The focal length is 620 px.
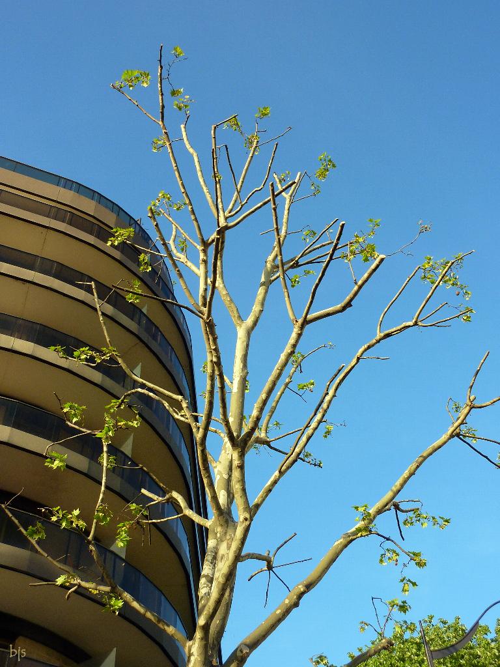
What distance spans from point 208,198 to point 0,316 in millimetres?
9431

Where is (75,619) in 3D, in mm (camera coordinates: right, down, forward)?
(-4009, 6548, 14258)

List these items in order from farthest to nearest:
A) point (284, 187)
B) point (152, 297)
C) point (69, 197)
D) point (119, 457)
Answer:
point (69, 197)
point (119, 457)
point (284, 187)
point (152, 297)

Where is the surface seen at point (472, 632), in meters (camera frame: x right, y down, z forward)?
(3.00, 4.01, 8.36)

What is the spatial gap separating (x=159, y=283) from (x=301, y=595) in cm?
1687

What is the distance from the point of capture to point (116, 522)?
55.4 ft

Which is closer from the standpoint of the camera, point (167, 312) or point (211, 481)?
point (211, 481)

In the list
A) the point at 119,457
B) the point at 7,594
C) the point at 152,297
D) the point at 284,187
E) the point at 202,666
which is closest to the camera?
the point at 202,666

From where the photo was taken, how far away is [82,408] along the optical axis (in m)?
9.02

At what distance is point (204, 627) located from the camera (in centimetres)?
642

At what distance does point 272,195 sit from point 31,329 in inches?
468

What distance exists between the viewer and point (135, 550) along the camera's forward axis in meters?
17.7

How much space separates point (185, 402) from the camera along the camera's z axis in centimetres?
813

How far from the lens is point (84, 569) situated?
1409cm

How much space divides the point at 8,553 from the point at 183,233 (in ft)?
25.4

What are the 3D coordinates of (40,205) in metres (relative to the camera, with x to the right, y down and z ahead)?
(-6.87, -4.18, 20.33)

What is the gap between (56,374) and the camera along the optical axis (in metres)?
17.0

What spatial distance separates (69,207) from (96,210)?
892 mm

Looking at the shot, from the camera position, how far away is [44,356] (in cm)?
1648

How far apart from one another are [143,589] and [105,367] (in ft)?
20.5

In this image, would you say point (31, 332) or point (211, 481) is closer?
point (211, 481)

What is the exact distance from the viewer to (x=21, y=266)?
1834 centimetres

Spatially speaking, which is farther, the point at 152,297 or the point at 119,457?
the point at 119,457
